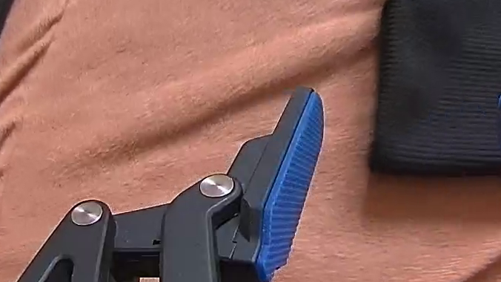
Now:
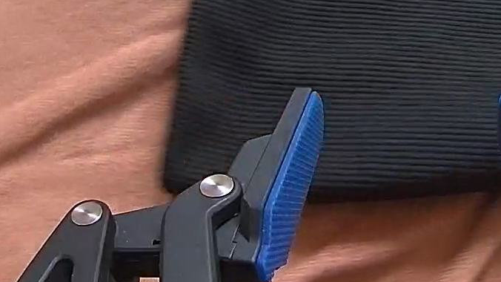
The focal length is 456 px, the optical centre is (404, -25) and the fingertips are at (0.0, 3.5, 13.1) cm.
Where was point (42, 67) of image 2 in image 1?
[201, 45]
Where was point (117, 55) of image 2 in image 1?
[300, 34]
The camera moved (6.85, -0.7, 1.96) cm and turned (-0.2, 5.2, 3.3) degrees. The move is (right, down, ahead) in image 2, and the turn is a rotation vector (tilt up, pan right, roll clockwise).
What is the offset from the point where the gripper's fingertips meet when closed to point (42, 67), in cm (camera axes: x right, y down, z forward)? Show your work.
Same point in image 1: (201, 45)
Lens distortion: too large to triangulate
Depth ≈ 16.8 cm
Right of the camera ≈ -17.8 cm
Down from the camera ≈ 4.5 cm
From the fingertips = (right, down, depth) − fingertips = (-17.8, 4.5, 16.8) − (0.0, 3.5, 13.1) = (-17.8, 1.0, 3.7) cm
Is that point where the fingertips would close? no
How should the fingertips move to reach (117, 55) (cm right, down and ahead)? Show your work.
Same point in image 1: (300, 34)
Lens distortion: too large to triangulate
Depth ≈ 17.9 cm
Right of the camera ≈ -13.3 cm
Down from the camera ≈ 3.7 cm
From the fingertips = (right, down, depth) − fingertips = (-13.3, 3.7, 17.9) − (0.0, 3.5, 13.1) = (-13.3, 0.2, 4.8) cm
Is that point where the fingertips would close? no
